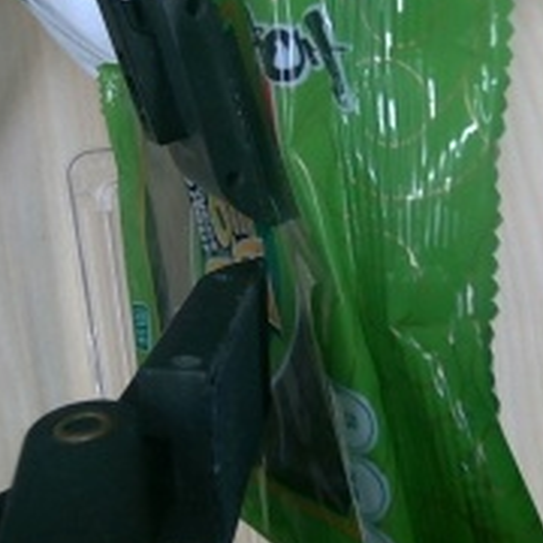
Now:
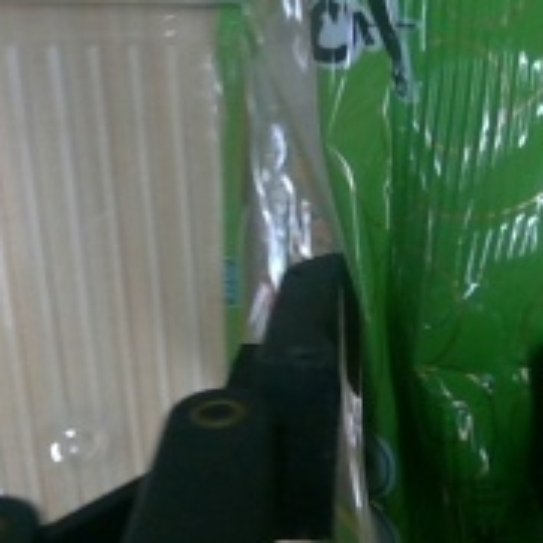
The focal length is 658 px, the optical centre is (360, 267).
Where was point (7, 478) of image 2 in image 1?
hidden
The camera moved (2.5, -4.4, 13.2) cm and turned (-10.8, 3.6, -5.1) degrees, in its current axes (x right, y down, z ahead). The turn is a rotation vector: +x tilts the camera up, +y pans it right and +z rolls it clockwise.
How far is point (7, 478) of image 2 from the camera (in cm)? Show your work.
Match in image 1: hidden, so can't triangulate
Estimated depth ≈ 19.8 cm
